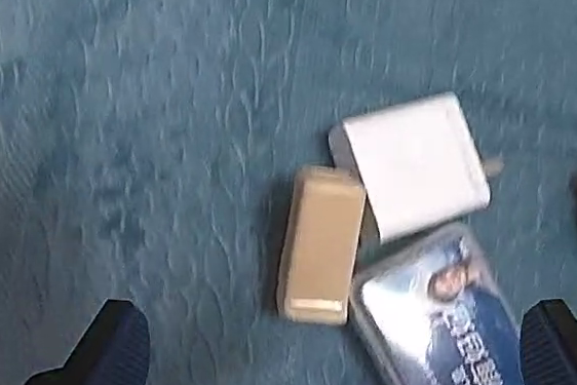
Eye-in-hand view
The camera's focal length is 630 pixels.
If the wrist rolled 180 degrees so the camera is upside down, would the charger show up to the right or left of the tan block at column 320, row 244?

left

Along the camera's left-right direction, which way would the tan block at column 320, row 244 have to move to get farther from the charger: left or right?

left

